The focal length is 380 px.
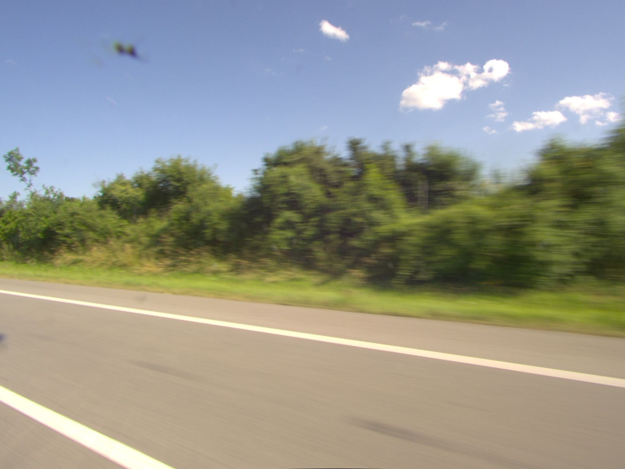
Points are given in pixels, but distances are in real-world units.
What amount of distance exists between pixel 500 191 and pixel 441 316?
7.37 metres

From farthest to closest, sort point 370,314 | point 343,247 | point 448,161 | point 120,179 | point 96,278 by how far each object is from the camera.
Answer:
1. point 120,179
2. point 96,278
3. point 448,161
4. point 343,247
5. point 370,314

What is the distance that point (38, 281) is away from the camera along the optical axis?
58.0 ft

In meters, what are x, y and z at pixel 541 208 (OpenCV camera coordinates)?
(5.97, -0.66, 9.71)

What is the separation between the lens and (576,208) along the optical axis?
978cm

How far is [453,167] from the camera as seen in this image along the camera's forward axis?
15.1 m

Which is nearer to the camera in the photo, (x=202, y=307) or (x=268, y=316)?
(x=268, y=316)

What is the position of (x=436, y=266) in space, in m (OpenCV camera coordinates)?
(3.50, 0.87, 10.63)

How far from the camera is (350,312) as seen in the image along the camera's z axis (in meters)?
8.59

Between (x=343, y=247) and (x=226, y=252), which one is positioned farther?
(x=226, y=252)

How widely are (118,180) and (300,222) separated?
19.9 meters

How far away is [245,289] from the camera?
41.3ft

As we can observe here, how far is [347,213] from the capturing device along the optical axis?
540 inches

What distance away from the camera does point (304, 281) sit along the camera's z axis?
534 inches

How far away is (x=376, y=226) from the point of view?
13.0 meters

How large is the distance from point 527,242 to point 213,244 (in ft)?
43.0

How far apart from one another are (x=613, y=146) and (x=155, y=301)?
12636 millimetres

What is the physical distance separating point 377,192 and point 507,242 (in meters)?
5.05

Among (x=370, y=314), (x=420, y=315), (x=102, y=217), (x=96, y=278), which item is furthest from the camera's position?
(x=102, y=217)

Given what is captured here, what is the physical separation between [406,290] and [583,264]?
4.56 m

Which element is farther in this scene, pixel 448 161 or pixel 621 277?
pixel 448 161

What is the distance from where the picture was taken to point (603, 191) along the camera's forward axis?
370 inches

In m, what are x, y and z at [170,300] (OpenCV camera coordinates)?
(-3.94, 1.77, 10.87)
